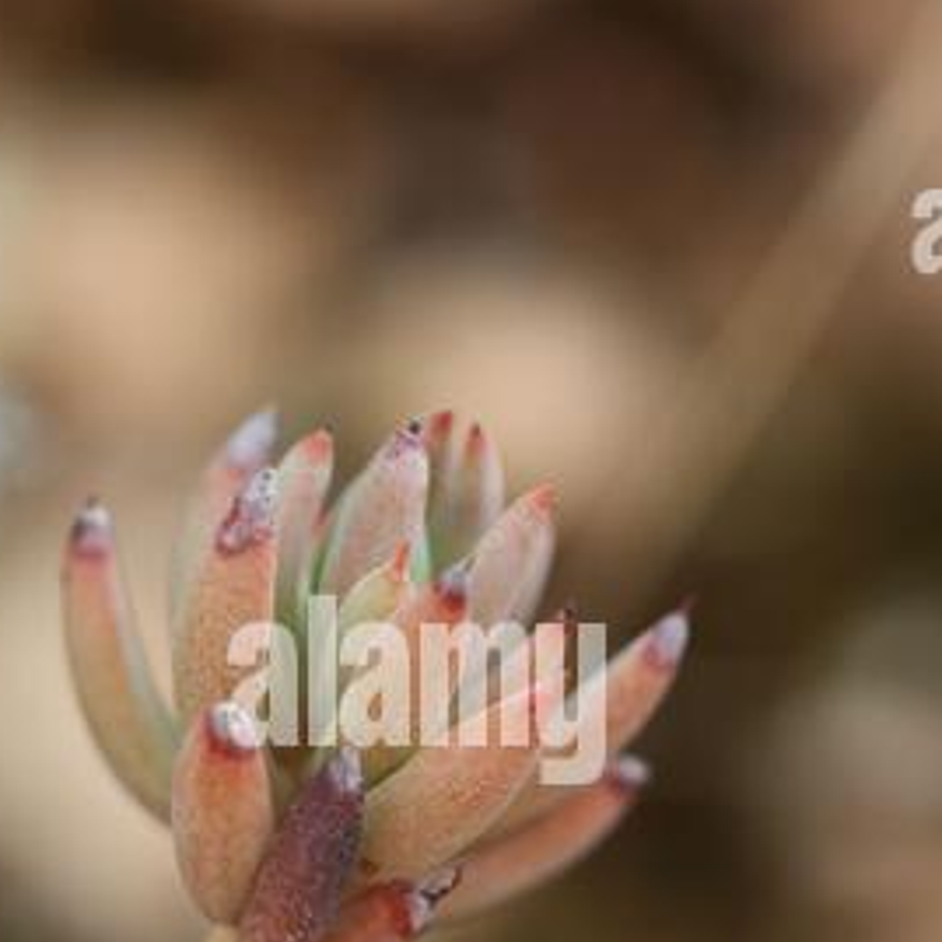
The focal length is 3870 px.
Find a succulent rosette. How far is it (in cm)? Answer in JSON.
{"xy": [337, 800], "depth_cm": 16.7}
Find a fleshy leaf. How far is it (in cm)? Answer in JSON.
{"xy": [113, 663], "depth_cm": 18.4}
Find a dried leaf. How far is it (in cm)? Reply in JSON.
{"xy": [302, 877], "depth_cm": 16.9}
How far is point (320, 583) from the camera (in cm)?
18.1
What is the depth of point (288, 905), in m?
0.17
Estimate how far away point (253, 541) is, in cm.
17.0
